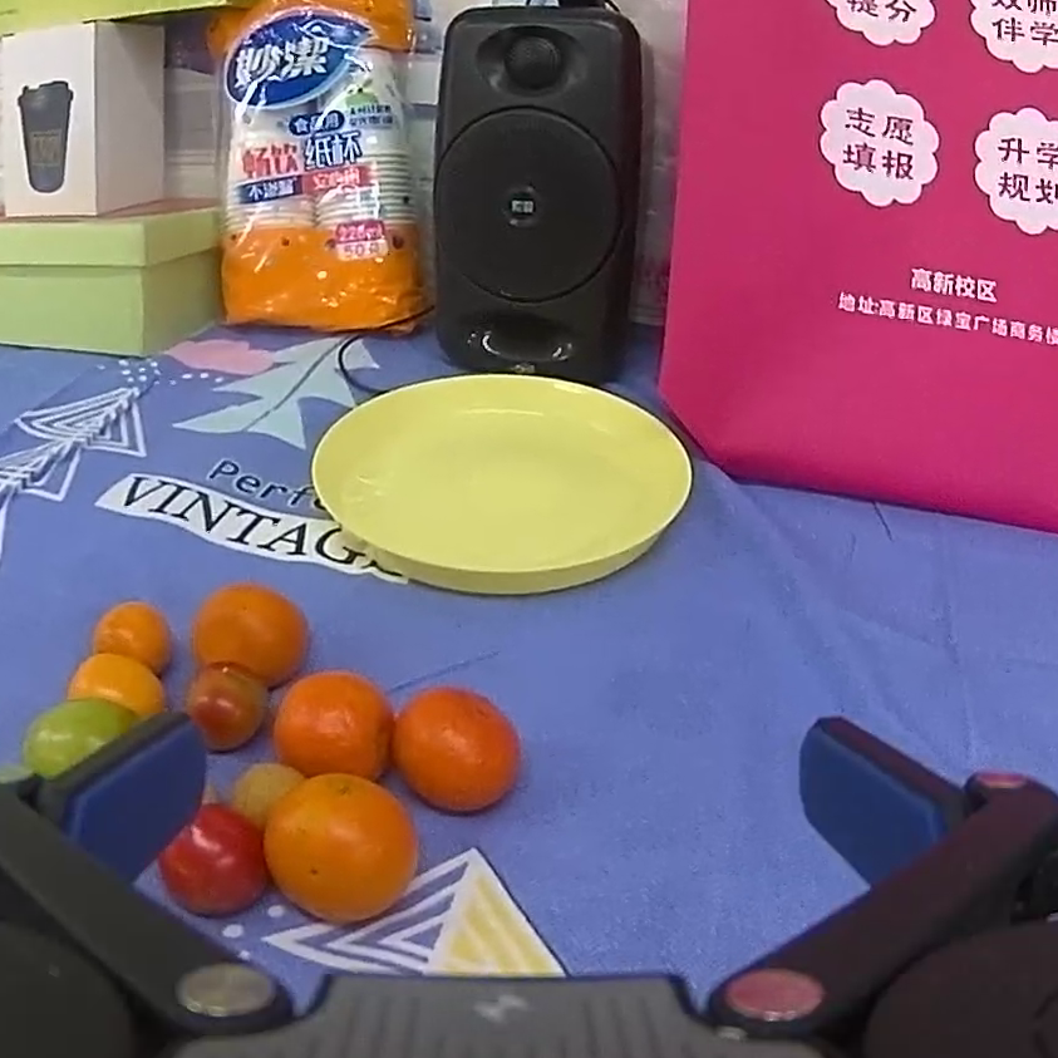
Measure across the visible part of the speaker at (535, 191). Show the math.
Real span ≈ 12.7 cm
Edges: (433, 188), (640, 196)
Apparent span = √((640 - 433)² + (196 - 188)²) = 207 px
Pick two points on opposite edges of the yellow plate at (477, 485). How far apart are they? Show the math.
Real span ≈ 18.2 cm
Edges: (315, 485), (690, 485)
Apparent span = 690 - 315 = 375 px
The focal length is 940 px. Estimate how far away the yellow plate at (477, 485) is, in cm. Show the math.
Depth = focal length · real span / apparent span = 940 · 18.2 / 375 = 45.6 cm
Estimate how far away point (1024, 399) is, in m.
0.438
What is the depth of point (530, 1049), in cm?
5.1
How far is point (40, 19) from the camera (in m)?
0.595
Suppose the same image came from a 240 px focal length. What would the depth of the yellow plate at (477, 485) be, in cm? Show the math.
Depth = focal length · real span / apparent span = 240 · 18.2 / 375 = 11.6 cm
